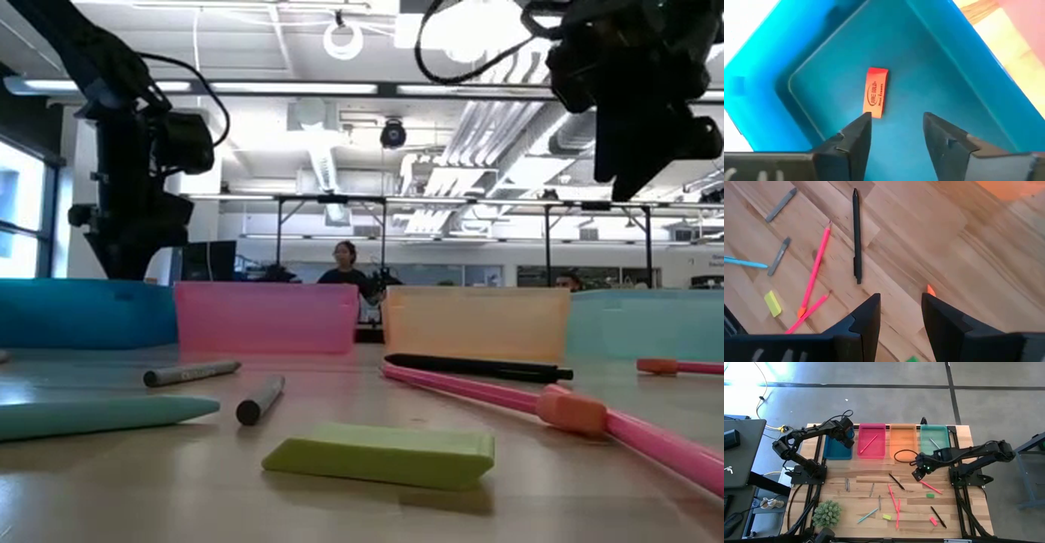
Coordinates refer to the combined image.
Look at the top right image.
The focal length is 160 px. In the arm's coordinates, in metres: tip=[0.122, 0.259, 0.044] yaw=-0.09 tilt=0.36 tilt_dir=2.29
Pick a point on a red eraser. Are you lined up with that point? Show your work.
Red eraser: pixel (876, 92)
Spot straight below the gripper: (911, 105)
Error right in the image ≈ -0.034 m
Error up in the image ≈ 0.012 m
Image right, in the arm's axes = (cos(yaw), sin(yaw)) = (cos(-0.09), sin(-0.09)) = (0.996, -0.090)
Image up, in the arm's axes = (-sin(yaw), cos(yaw)) = (0.090, 0.996)
Move = error right × image right + error up × image up = -0.034 × (0.996, -0.090) + 0.012 × (0.090, 0.996) = (-0.033, 0.015) m
Goal = tip + move = (0.122, 0.259) + (-0.033, 0.015) = (0.089, 0.274) m
Length of the move = √((-0.033)² + 0.015²) = 0.036 m
Lined up (within 0.02 m)? 0.036 ≥ 0.02, so no
